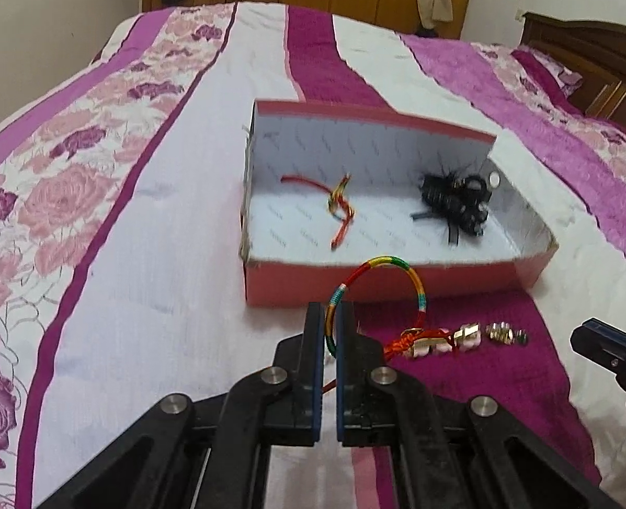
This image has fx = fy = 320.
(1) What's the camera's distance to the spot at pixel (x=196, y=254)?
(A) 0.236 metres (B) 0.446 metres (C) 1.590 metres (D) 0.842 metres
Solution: (A)
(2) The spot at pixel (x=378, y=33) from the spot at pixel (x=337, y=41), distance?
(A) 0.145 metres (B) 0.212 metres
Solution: (B)
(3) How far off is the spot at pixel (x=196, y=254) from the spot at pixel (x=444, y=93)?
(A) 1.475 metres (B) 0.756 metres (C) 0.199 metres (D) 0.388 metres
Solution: (B)
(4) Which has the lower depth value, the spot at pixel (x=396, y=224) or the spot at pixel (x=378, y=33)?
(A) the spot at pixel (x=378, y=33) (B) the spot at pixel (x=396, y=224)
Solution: (B)
